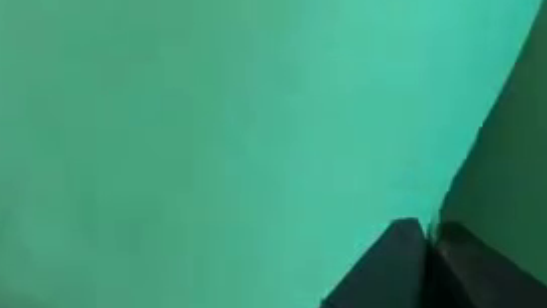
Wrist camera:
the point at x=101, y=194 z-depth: 18.8 cm.
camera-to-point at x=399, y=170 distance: 18.6 cm.
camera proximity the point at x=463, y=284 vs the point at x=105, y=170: The point at x=463, y=284.
